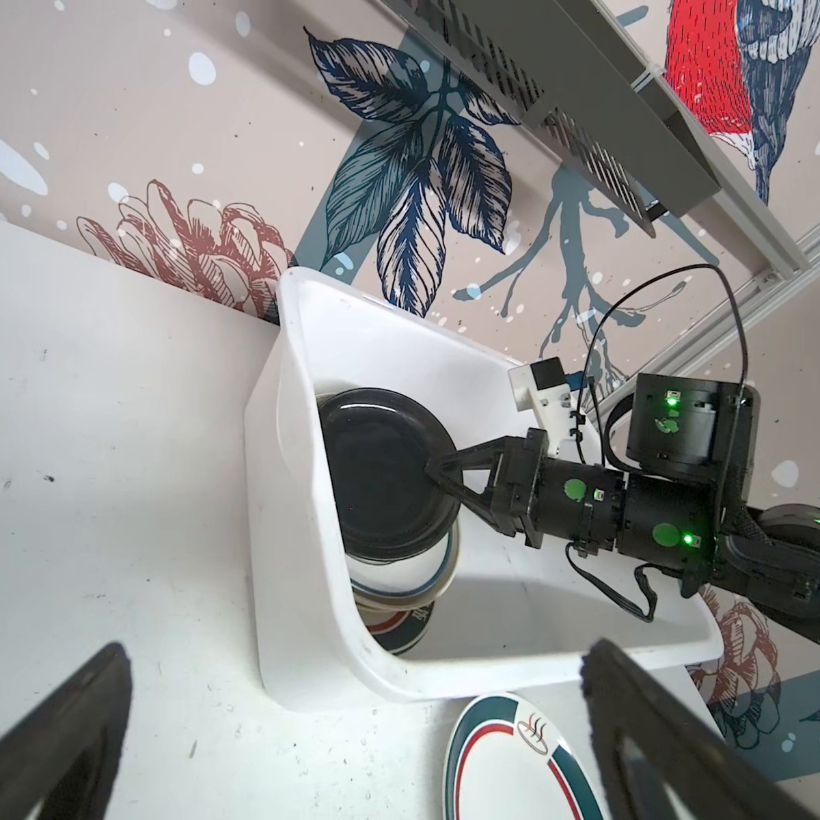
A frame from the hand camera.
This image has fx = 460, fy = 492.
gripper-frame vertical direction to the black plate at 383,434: down
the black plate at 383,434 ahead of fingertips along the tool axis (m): 0.324
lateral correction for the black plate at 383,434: right
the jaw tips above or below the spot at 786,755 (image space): above
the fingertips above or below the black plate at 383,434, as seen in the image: below
